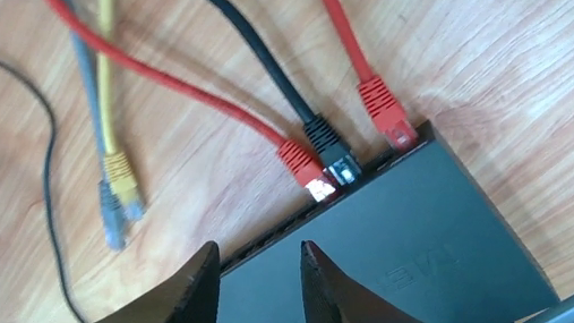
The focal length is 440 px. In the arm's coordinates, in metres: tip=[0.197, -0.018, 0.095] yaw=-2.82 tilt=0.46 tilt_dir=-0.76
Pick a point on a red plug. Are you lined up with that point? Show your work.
Red plug: pixel (302, 166)
Spot straight below the gripper: (294, 173)
Gap right in the picture ~ 0.005 m
Gap up in the picture ~ 0.005 m
Picture right, in the arm's axes = (cos(yaw), sin(yaw)) = (cos(-2.82), sin(-2.82)) = (-0.949, -0.316)
Picture up, in the arm's axes = (-sin(yaw), cos(yaw)) = (0.316, -0.949)
Move = gap right * picture right + gap up * picture up = 0.005 * (-0.949, -0.316) + 0.005 * (0.316, -0.949) = (-0.003, -0.006) m
Goal = tip + move = (0.197, -0.018) + (-0.003, -0.006) = (0.194, -0.024) m
Length of the move = sqrt((-0.003)**2 + (-0.006)**2) = 0.007 m
Lined up (within 0.02 m)? 0.007 < 0.02, so yes
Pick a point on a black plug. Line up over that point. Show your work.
Black plug: pixel (328, 144)
Spot straight below the gripper: (294, 173)
Gap right in the picture ~ 0.016 m
Gap up in the picture ~ 0.016 m
Picture right, in the arm's axes = (cos(yaw), sin(yaw)) = (cos(-2.82), sin(-2.82)) = (-0.949, -0.316)
Picture up, in the arm's axes = (-sin(yaw), cos(yaw)) = (0.316, -0.949)
Move = gap right * picture right + gap up * picture up = 0.016 * (-0.949, -0.316) + 0.016 * (0.316, -0.949) = (-0.010, -0.020) m
Goal = tip + move = (0.197, -0.018) + (-0.010, -0.020) = (0.187, -0.038) m
Length of the move = sqrt((-0.010)**2 + (-0.020)**2) = 0.022 m
Lined up before moving (within 0.02 m)? 0.022 >= 0.02, so no
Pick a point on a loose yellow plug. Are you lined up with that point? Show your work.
Loose yellow plug: pixel (121, 173)
Spot straight below the gripper: (294, 173)
Gap right in the picture ~ -0.095 m
Gap up in the picture ~ -0.011 m
Picture right, in the arm's axes = (cos(yaw), sin(yaw)) = (cos(-2.82), sin(-2.82)) = (-0.949, -0.316)
Picture up, in the arm's axes = (-sin(yaw), cos(yaw)) = (0.316, -0.949)
Move = gap right * picture right + gap up * picture up = -0.095 * (-0.949, -0.316) + (-0.011) * (0.316, -0.949) = (0.087, 0.040) m
Goal = tip + move = (0.197, -0.018) + (0.087, 0.040) = (0.284, 0.022) m
Length of the move = sqrt(0.087**2 + 0.040**2) = 0.096 m
Lined up (within 0.02 m)? 0.096 >= 0.02, so no
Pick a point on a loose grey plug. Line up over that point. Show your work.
Loose grey plug: pixel (112, 217)
Spot straight below the gripper: (294, 173)
Gap right in the picture ~ -0.104 m
Gap up in the picture ~ -0.038 m
Picture right, in the arm's axes = (cos(yaw), sin(yaw)) = (cos(-2.82), sin(-2.82)) = (-0.949, -0.316)
Picture up, in the arm's axes = (-sin(yaw), cos(yaw)) = (0.316, -0.949)
Move = gap right * picture right + gap up * picture up = -0.104 * (-0.949, -0.316) + (-0.038) * (0.316, -0.949) = (0.087, 0.069) m
Goal = tip + move = (0.197, -0.018) + (0.087, 0.069) = (0.284, 0.051) m
Length of the move = sqrt(0.087**2 + 0.069**2) = 0.111 m
Lined up before moving (within 0.02 m)? 0.111 >= 0.02, so no
